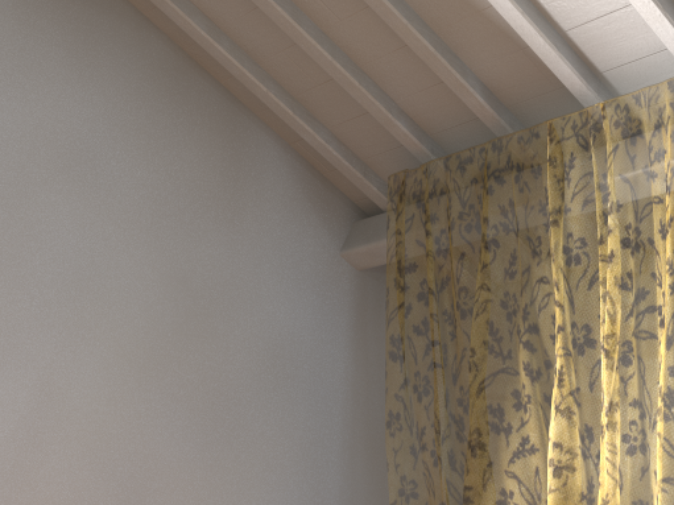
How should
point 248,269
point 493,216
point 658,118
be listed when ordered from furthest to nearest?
point 493,216, point 658,118, point 248,269

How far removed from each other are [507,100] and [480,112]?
106 mm

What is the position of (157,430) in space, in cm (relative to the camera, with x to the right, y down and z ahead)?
(-69, 69, 452)

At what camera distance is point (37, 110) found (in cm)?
447

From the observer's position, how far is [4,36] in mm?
4440

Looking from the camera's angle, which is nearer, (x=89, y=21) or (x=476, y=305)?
(x=89, y=21)

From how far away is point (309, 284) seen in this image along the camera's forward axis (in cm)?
511

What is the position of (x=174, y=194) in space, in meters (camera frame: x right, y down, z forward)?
(-0.65, -0.23, 4.77)

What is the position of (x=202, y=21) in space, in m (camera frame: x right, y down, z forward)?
(-0.52, -0.89, 4.66)

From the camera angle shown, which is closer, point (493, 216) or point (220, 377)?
point (220, 377)

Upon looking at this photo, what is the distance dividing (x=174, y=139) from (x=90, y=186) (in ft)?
1.47

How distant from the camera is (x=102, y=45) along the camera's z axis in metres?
4.69

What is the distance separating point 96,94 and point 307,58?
828 millimetres

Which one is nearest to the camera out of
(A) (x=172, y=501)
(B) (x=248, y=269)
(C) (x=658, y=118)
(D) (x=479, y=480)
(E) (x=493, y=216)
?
(A) (x=172, y=501)

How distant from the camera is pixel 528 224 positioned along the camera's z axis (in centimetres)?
1368

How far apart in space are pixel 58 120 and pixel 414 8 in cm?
141

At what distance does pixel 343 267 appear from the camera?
525 cm

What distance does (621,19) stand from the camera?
381cm

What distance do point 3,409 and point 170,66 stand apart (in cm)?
157

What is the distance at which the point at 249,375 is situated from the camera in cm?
484

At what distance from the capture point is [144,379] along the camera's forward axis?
4530 millimetres

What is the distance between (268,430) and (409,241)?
10892mm
